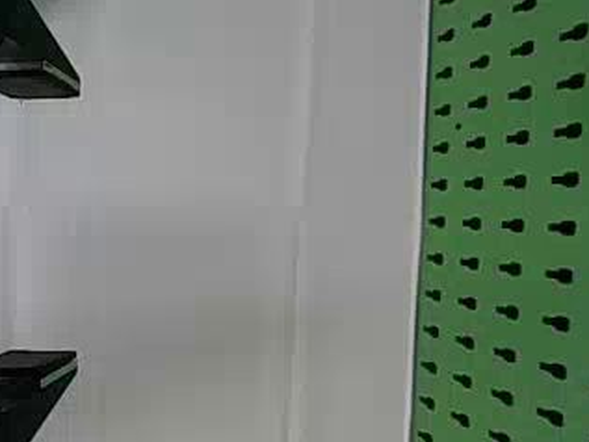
How far is point (0, 181) from me, looking through this camera? Answer: Depth: 29.7 cm.
Quick check: how far is point (84, 216) from point (504, 142)? Answer: Estimated: 46.2 cm.
What depth does the camera see point (238, 49) at? Answer: Close to 40.9 cm.
i need the depth for point (558, 166) Answer: I'd estimate 44.2 cm.
From point (565, 127), how far is point (558, 166)? Answer: It comes to 4.1 cm.
